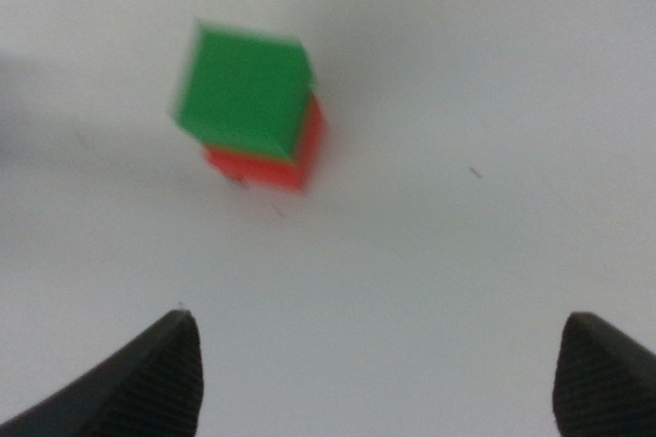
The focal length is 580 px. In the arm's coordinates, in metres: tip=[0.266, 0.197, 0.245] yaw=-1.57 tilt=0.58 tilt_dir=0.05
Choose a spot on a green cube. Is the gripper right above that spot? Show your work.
Green cube: pixel (244, 99)
Spot straight below the gripper: (367, 352)
Error right in the picture ≈ -0.054 m
Error up in the picture ≈ 0.111 m
Picture right, in the arm's axes = (cos(yaw), sin(yaw)) = (cos(-1.57), sin(-1.57)) = (0.001, -1.000)
Picture up, in the arm's axes = (-sin(yaw), cos(yaw)) = (1.000, 0.001)
Move = error right × picture right + error up × picture up = -0.054 × (0.001, -1.000) + 0.111 × (1.000, 0.001) = (0.111, 0.054) m
Goal = tip + move = (0.266, 0.197) + (0.111, 0.054) = (0.377, 0.251) m
Distance to move = √(0.111² + 0.054²) = 0.123 m
Lined up (within 0.02 m)? 0.123 ≥ 0.02, so no
